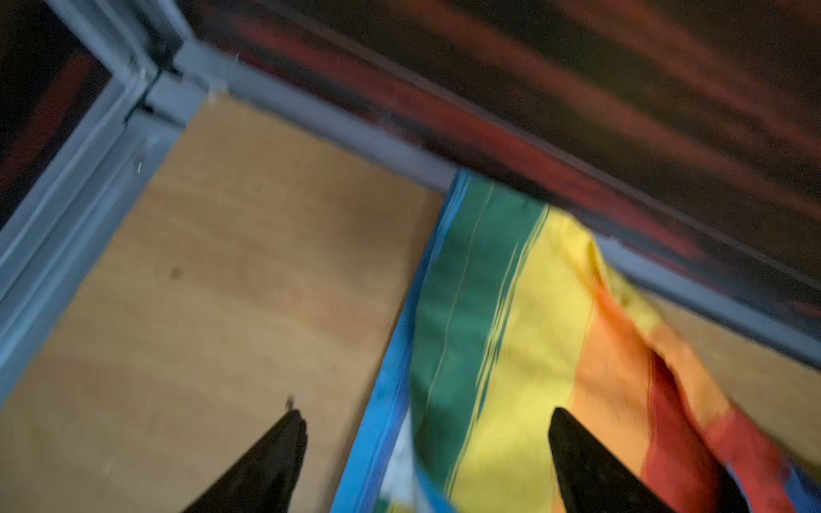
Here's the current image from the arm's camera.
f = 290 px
From the jaws, how far left or right is the jacket at [510, 333] (cm)? Digits only. Positive means right.
Answer: 5.9
Along the tool's pointing axis, how far past the tip is the jacket at [510, 333] (cm)? Digits only.
Answer: 7.3
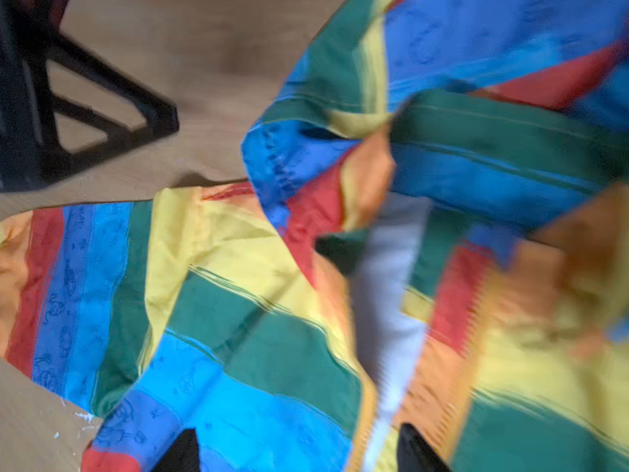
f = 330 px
From the jaws, how far left or right is the zipper at [358, 452] (cm)? Digits only. Positive means right.
Answer: 4.5
Along the tool's pointing axis, how far past the tip is the zipper at [358, 452] (cm)? Digits only.
Answer: 7.1
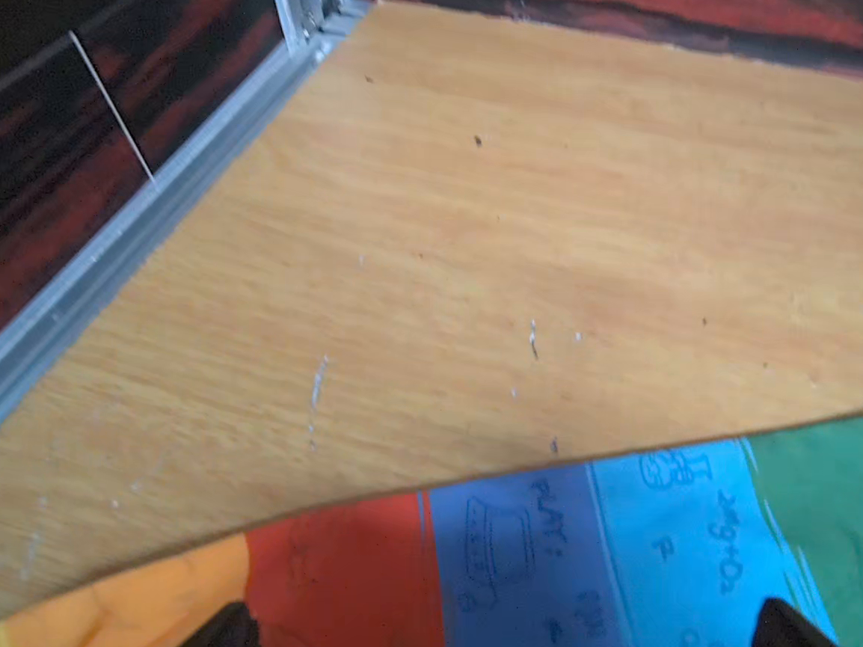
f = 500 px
From the jaws, how far left or right is the sleeve at [534, 585] (cm)? Digits only. Count right as positive.
Answer: 1.5
Along the tool's pointing axis, how far past the tip is the sleeve at [534, 585] (cm)? Digits only.
Answer: 3.8
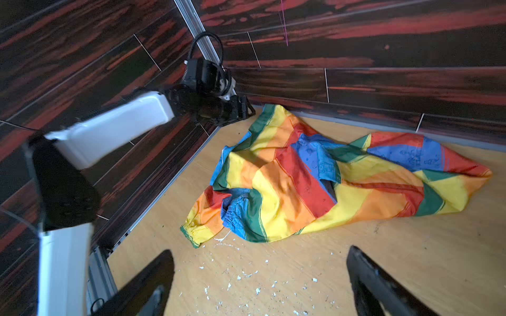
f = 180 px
From the jaws, how far left or right is the jacket at [314, 186] (cm)? Digits only. Count right as positive.
Answer: 13.1
Along the tool's pointing axis, how far past the tip is the jacket at [314, 186] (cm)? Digits only.
Answer: 25.6
